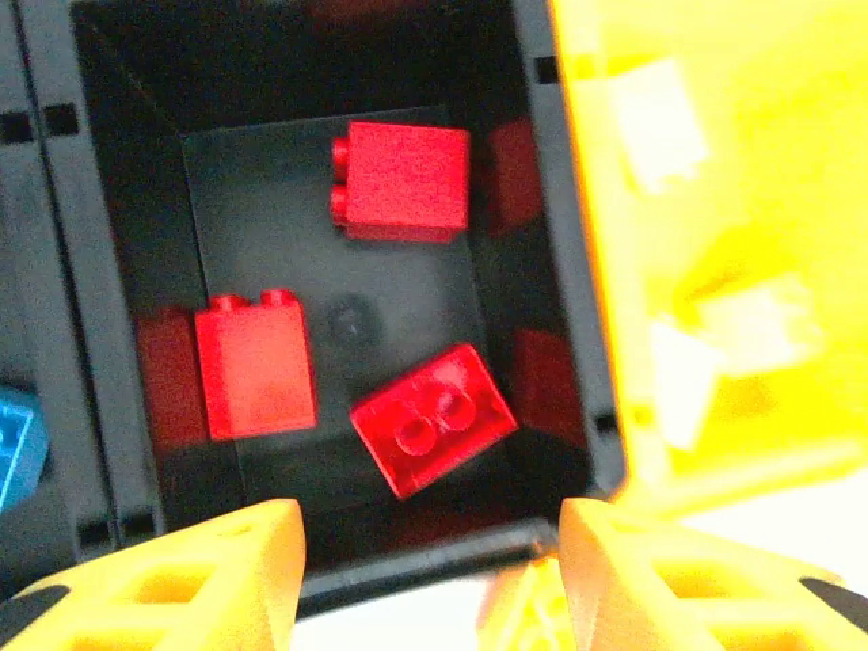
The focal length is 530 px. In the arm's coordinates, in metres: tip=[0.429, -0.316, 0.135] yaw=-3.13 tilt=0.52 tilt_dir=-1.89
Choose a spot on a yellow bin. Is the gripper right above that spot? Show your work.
Yellow bin: at (787, 82)
Spot straight below the gripper: (379, 439)
Error right in the image ≈ 0.147 m
Error up in the image ≈ 0.127 m
Image right, in the arm's axes = (cos(yaw), sin(yaw)) = (cos(-3.13), sin(-3.13)) = (-1.000, -0.012)
Image up, in the arm's axes = (-sin(yaw), cos(yaw)) = (0.012, -1.000)
Move = error right · image right + error up · image up = 0.147 · (-1.000, -0.012) + 0.127 · (0.012, -1.000) = (-0.145, -0.129) m
New position = tip + move = (0.429, -0.316) + (-0.145, -0.129) = (0.284, -0.445) m
Length of the move = √((-0.145)² + (-0.129)²) = 0.194 m
Lined up (within 0.02 m)? 0.194 ≥ 0.02, so no
